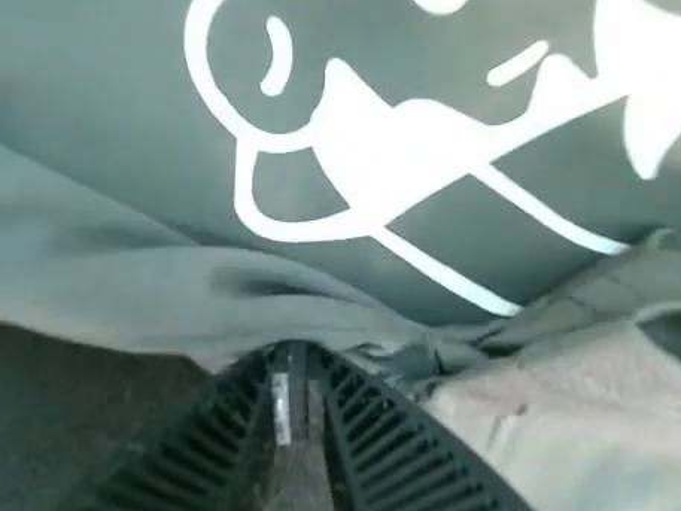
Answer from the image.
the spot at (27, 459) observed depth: 15.6 centimeters
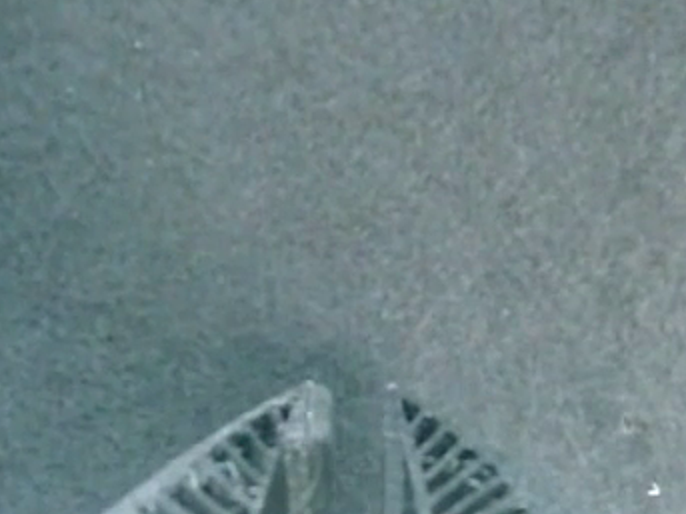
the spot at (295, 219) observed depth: 15.0 centimeters
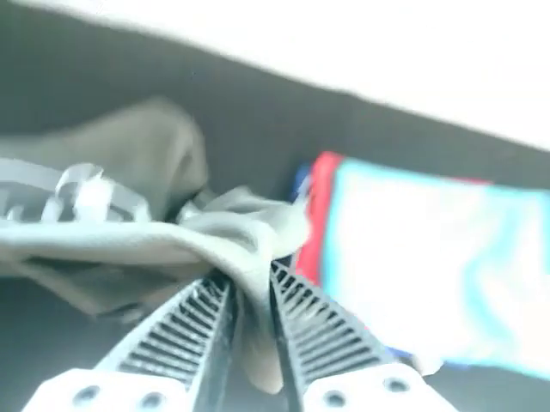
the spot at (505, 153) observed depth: 44.8 centimeters
